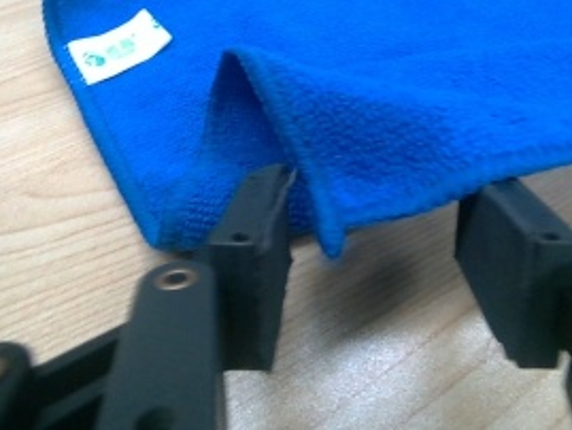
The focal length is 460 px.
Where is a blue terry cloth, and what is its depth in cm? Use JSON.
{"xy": [460, 28], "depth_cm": 18.1}
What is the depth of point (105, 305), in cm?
12.0
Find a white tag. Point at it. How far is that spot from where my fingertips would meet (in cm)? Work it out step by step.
Where the fingertips would meet: pixel (367, 205), depth ≈ 11.4 cm
White tag: pixel (109, 52), depth ≈ 17.3 cm
Ahead = object depth − fingertip depth = 17.3 − 11.4 = 5.9 cm
Right of the fingertips ≈ -9.2 cm
Down from the fingertips ≈ -5.4 cm
Total distance = √(ahead² + right² + down²) = √(5.9² + (-9.2)² + (-5.4)²) = 12.2 cm
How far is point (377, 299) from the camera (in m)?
0.121
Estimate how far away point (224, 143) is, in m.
0.130
